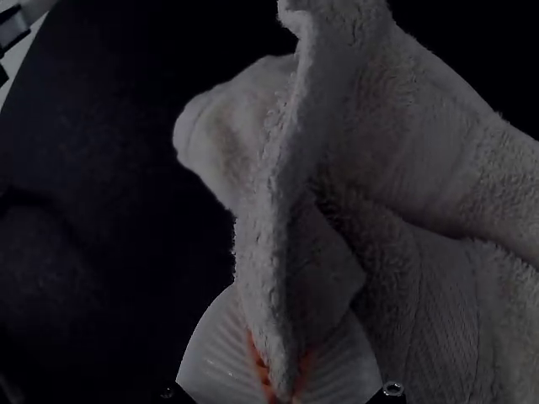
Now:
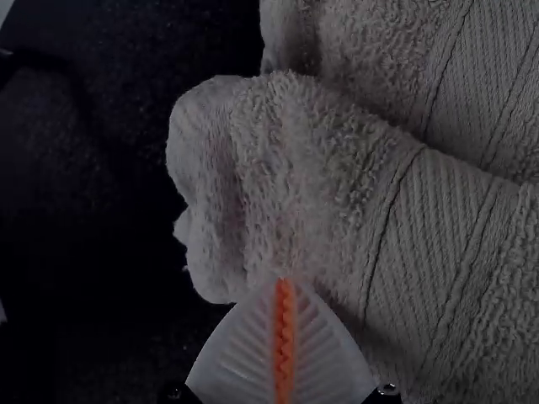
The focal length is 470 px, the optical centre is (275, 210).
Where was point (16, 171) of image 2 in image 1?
[17, 284]
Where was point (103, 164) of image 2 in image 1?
[85, 269]
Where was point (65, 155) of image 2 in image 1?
[56, 267]
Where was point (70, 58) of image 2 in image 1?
[47, 198]
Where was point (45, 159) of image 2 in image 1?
[41, 272]
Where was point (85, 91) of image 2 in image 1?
[64, 221]
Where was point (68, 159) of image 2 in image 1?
[59, 270]
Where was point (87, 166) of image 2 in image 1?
[73, 272]
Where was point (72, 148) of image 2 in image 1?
[60, 262]
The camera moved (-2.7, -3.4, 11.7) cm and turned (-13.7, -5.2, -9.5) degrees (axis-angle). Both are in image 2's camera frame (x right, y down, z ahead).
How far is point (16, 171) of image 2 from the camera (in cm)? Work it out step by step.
In image 1: (17, 284)
Lens distortion: too large to triangulate
Depth ≈ 29.8 cm
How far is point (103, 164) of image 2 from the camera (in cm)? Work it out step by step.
In image 1: (85, 269)
Lens distortion: too large to triangulate
Depth ≈ 22.5 cm
